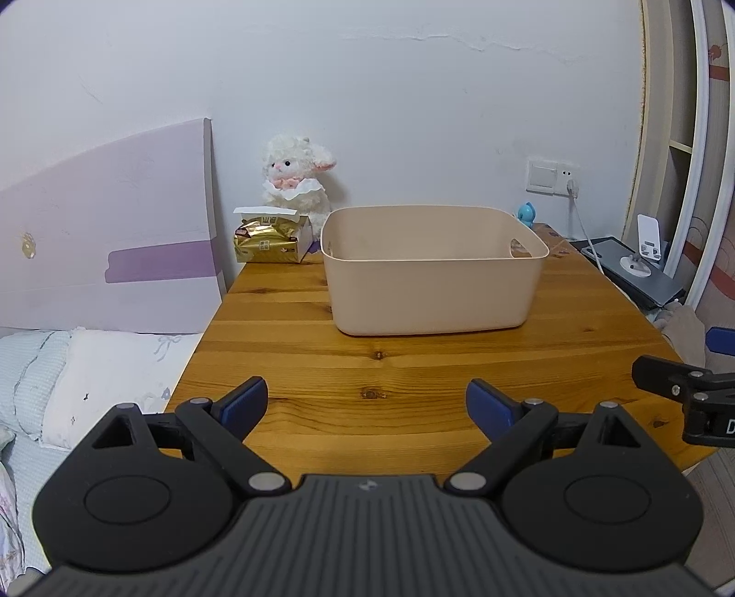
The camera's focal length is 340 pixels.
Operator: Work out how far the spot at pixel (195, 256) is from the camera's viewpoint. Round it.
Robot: 29 in
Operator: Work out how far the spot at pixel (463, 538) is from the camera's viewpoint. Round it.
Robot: 2 in
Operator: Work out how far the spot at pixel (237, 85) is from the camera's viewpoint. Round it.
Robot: 25 in
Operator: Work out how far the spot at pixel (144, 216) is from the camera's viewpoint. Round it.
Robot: 28 in
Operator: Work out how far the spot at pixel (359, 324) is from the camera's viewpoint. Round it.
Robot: 17 in
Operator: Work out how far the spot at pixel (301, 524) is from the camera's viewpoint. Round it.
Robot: 2 in
